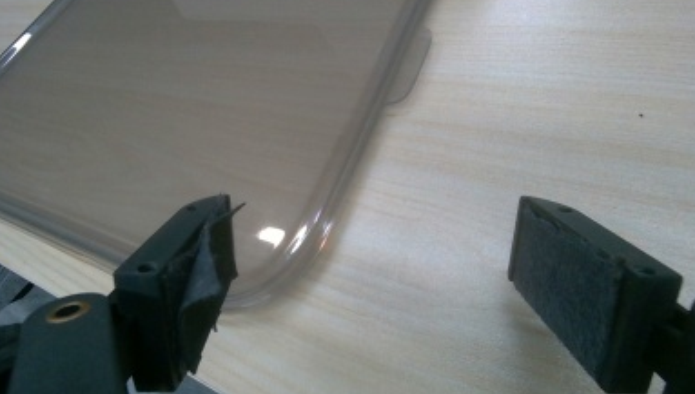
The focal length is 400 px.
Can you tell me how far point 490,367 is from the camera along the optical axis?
113 millimetres

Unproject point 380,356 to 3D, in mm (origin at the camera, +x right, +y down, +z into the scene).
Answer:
(10, 50, 124)

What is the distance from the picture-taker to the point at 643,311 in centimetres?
6.3

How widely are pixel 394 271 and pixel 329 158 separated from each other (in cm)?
5.7

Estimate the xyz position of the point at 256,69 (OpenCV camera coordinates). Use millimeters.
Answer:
(-49, -68, 209)

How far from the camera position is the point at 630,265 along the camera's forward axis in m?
0.063

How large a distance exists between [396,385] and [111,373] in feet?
0.293

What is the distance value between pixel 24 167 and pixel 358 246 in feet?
0.769

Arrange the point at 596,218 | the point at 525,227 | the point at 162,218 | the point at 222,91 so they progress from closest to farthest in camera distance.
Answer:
1. the point at 525,227
2. the point at 596,218
3. the point at 162,218
4. the point at 222,91

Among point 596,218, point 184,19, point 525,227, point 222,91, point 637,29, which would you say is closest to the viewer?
point 525,227

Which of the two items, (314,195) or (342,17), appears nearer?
(314,195)

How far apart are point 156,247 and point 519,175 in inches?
4.54

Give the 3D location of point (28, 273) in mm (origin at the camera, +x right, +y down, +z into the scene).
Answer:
(-163, 39, 196)

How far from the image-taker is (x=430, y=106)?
6.33 inches

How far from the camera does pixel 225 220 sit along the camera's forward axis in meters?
0.087

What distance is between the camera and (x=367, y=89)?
0.176 m

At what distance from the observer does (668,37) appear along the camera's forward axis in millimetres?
141

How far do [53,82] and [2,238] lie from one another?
12.9 cm

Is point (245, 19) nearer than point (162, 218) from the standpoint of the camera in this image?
No

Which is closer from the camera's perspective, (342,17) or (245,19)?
(342,17)

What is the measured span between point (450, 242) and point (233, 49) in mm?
169

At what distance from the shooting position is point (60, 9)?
0.342 m

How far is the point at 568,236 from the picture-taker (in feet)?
0.248
